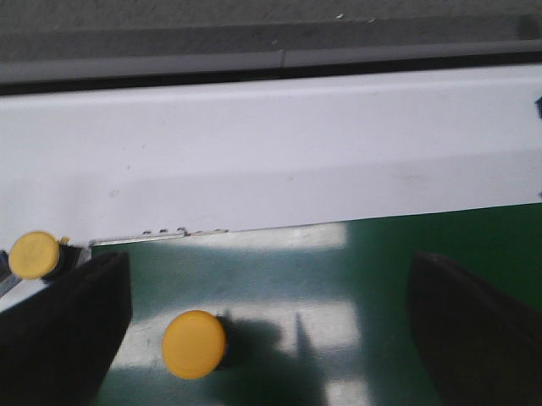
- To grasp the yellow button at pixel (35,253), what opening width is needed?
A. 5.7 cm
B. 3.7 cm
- B
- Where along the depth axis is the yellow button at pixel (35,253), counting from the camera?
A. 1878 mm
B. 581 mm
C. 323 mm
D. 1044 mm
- C
